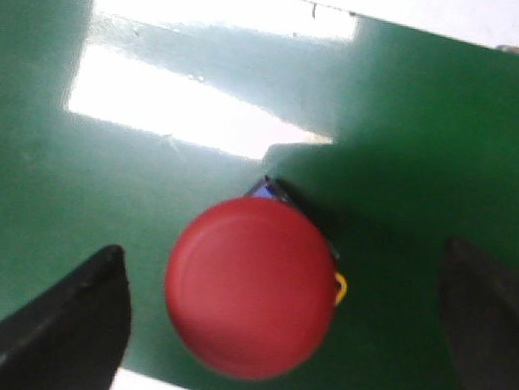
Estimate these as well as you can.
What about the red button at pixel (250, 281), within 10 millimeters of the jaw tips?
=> No.
